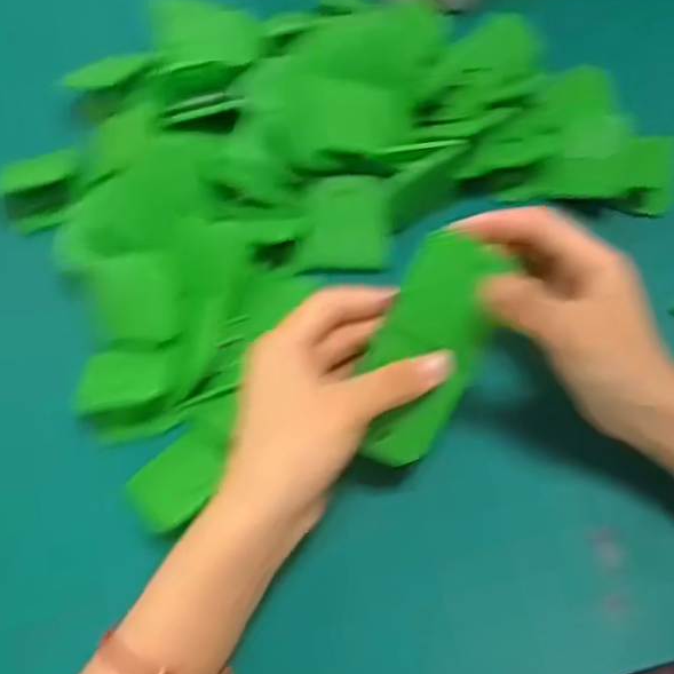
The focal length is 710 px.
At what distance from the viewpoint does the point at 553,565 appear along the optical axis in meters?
0.334

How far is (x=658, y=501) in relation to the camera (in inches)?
13.39

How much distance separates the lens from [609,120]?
1.425 feet

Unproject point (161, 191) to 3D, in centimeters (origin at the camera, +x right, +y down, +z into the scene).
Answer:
(-9.8, -8.2, 44.2)

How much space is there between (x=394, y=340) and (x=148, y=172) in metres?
0.198

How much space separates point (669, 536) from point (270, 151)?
310 millimetres

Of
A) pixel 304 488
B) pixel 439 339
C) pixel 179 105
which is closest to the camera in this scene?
pixel 304 488

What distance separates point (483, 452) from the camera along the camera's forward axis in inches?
14.23

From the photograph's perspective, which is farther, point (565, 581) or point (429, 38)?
point (429, 38)

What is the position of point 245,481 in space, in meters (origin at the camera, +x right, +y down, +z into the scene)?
(-0.036, 0.060, 0.295)

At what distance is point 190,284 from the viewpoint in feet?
1.356

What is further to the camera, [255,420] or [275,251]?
[275,251]

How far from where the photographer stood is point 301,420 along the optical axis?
0.304 meters

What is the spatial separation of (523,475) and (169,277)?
0.222 metres

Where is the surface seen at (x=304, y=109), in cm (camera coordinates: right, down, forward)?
(-1.6, -13.3, 44.1)

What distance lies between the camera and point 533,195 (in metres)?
0.468

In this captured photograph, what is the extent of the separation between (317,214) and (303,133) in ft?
0.154

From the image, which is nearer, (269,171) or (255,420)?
(255,420)

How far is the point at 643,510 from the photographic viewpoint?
0.335m

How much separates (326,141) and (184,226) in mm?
96

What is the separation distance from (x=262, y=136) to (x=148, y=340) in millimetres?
138

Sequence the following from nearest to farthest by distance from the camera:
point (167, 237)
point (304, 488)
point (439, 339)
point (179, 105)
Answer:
point (304, 488) → point (439, 339) → point (167, 237) → point (179, 105)

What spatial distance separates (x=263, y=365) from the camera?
31.9cm
